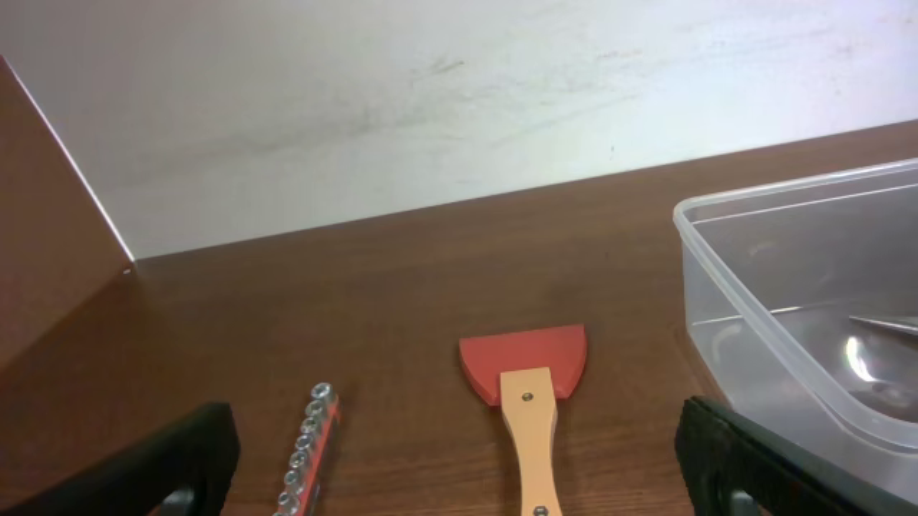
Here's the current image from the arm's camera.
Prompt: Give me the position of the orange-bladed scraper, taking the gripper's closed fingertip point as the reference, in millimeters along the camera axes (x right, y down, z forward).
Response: (46, 42, 234)

